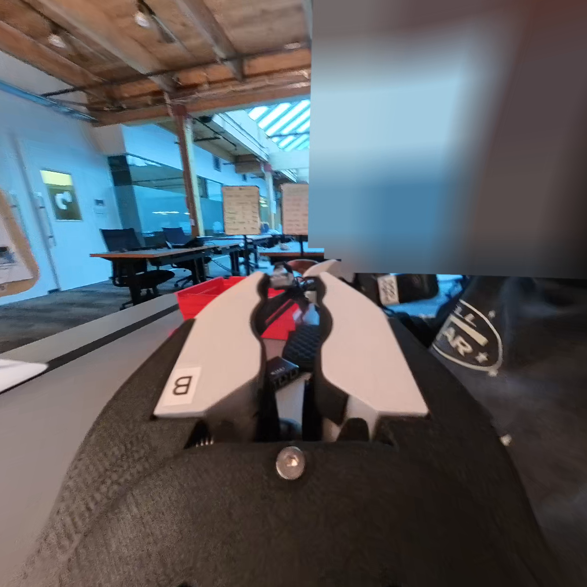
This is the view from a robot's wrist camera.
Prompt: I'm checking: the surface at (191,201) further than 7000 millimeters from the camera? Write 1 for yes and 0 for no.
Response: 0

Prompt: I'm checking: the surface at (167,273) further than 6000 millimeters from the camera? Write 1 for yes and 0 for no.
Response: 0

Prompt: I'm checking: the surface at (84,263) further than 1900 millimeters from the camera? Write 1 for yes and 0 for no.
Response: 1

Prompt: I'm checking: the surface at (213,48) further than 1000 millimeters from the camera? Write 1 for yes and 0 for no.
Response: 1

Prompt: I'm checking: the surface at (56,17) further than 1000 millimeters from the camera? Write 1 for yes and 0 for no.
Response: 1

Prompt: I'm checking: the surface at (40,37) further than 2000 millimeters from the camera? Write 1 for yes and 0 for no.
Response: 1

